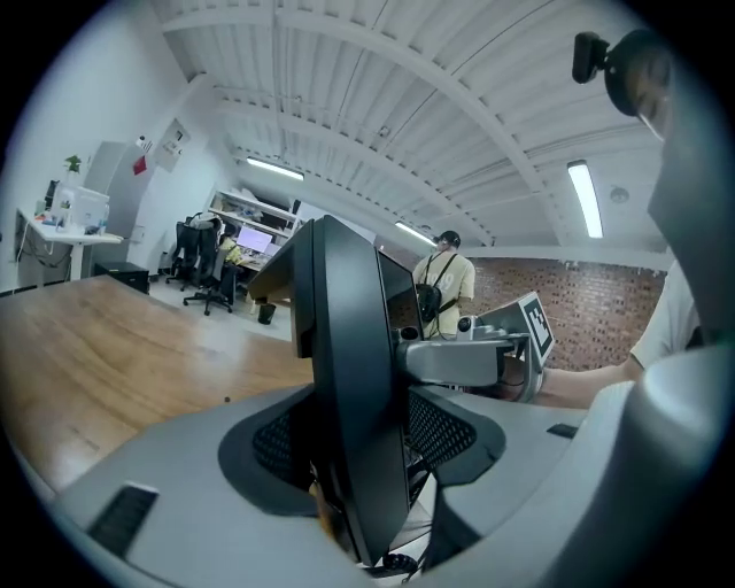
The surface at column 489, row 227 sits 287 centimetres from the camera.
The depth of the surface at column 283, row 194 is 378 centimetres.
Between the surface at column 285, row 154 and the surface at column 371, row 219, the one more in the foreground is the surface at column 285, row 154.
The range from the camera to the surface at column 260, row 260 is 247 centimetres.
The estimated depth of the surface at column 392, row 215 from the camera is 401 centimetres.
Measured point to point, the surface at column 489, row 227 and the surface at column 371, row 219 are 270 centimetres apart.
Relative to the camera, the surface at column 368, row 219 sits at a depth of 418 centimetres.
